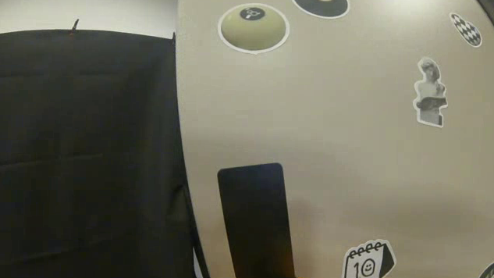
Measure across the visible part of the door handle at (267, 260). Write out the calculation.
True size ≈ 2.7 cm
Opposite edges: (233, 265), (292, 257)
Apparent size = √((292 − 233)² + (265 − 257)²) = 60 px
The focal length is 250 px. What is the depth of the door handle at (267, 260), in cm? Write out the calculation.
Depth = focal length × true size / apparent size = 250 × 2.7 / 60 = 11.2 cm
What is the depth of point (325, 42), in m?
0.139
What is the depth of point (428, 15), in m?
0.145
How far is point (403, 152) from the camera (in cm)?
14.4
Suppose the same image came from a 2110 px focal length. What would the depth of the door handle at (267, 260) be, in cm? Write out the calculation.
Depth = focal length × true size / apparent size = 2110 × 2.7 / 60 = 95.0 cm
